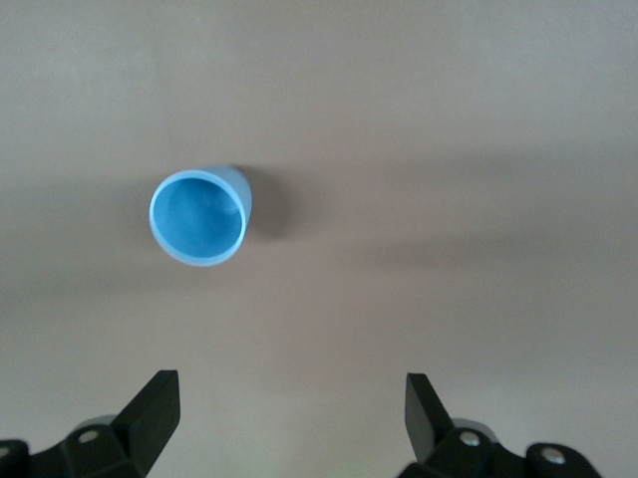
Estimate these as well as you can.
Prompt: what correction lines the end effector up with the cup? horizontal and vertical
Use centimetres.
Response: Jog 11.4 cm to the left and 6.5 cm up.

Prompt: How much further along its pointing direction must the tool tip go to reach the level of the cup? Use centimetres.
Response: 25.1 cm along the approach axis.

